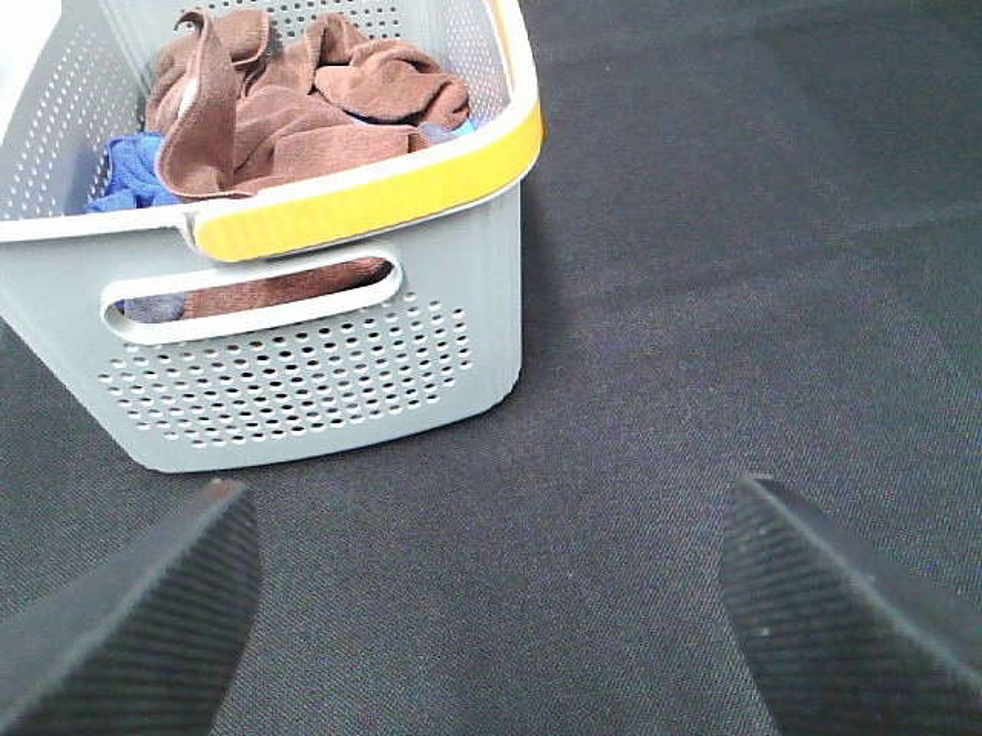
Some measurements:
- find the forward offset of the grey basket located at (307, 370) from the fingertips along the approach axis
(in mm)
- 232 millimetres.
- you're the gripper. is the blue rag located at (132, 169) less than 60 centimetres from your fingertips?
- Yes.
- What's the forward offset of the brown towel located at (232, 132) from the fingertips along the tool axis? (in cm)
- 32.8 centimetres.
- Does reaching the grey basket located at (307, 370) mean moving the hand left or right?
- Left.
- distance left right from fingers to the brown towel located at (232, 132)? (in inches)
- 5.3 inches left.
